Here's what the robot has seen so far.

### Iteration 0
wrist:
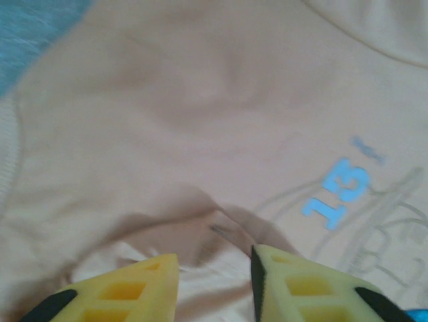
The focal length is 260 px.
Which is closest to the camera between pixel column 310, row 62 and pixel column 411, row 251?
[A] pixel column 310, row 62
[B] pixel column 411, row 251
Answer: [A] pixel column 310, row 62

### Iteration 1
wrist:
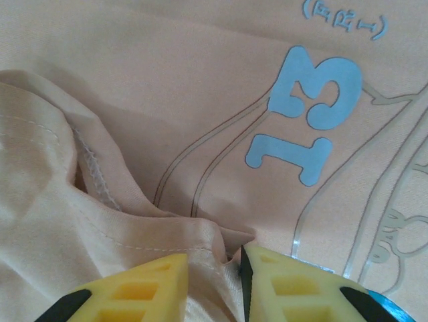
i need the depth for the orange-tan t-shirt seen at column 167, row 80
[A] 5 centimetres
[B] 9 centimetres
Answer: [B] 9 centimetres

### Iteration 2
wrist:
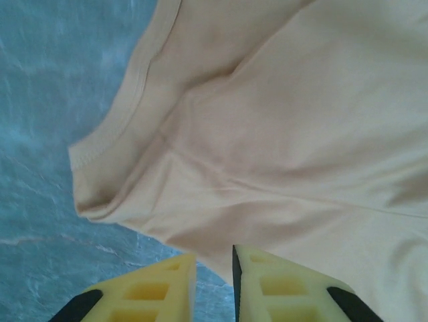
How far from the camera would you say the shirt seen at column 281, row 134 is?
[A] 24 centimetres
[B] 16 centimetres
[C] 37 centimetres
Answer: [B] 16 centimetres
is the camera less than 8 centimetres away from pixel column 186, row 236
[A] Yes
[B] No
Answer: [B] No
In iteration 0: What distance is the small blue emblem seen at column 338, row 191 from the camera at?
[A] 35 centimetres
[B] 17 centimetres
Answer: [B] 17 centimetres
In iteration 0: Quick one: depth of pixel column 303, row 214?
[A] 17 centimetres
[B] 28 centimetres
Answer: [A] 17 centimetres
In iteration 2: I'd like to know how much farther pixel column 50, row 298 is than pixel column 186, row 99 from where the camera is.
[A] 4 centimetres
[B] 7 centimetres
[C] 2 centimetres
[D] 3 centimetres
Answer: [A] 4 centimetres
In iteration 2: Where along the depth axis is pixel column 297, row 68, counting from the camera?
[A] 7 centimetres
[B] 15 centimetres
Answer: [B] 15 centimetres
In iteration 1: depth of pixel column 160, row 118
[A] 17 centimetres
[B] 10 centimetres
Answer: [B] 10 centimetres
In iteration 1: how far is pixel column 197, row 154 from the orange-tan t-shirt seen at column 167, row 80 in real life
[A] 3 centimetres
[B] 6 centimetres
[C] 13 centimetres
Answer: [A] 3 centimetres
